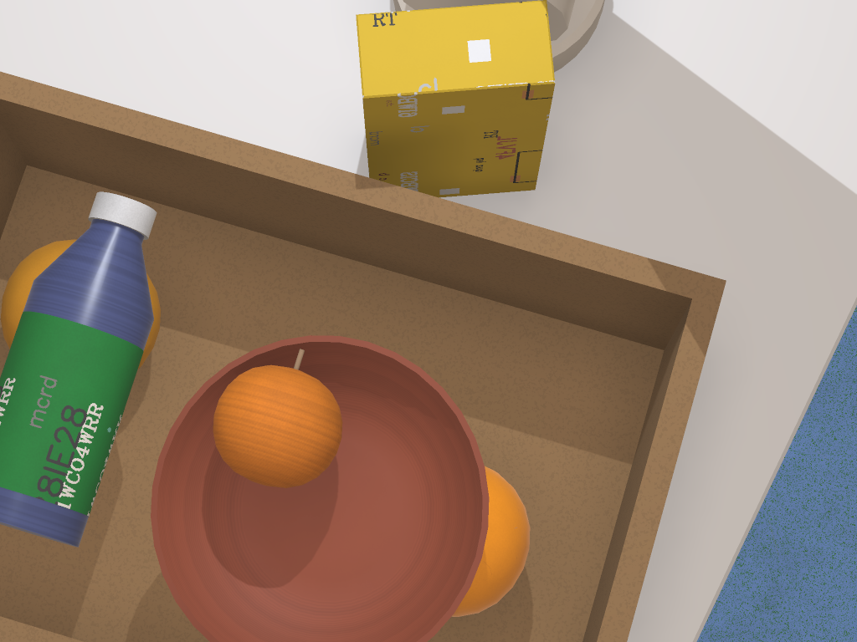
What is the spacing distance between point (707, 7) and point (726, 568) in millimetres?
307

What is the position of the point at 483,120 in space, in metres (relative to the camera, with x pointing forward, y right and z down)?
(0.992, 0.026, -0.096)

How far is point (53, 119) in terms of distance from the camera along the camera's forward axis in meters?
1.01

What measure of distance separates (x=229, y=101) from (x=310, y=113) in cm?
4.4

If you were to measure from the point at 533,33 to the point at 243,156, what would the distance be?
0.500ft

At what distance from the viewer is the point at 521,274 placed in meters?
1.03

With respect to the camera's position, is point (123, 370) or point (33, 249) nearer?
point (123, 370)

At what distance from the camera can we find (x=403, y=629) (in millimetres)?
967

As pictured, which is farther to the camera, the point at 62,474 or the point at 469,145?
the point at 469,145

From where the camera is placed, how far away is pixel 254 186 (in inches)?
40.08

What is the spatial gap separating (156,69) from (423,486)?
296 millimetres

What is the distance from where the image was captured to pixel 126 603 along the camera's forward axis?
1.06 m

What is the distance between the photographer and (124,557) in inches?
42.05

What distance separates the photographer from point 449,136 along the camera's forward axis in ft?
3.32

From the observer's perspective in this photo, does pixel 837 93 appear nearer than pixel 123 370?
No

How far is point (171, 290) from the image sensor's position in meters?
1.10

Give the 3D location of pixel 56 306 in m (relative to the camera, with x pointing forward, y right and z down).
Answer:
(0.960, -0.172, -0.007)
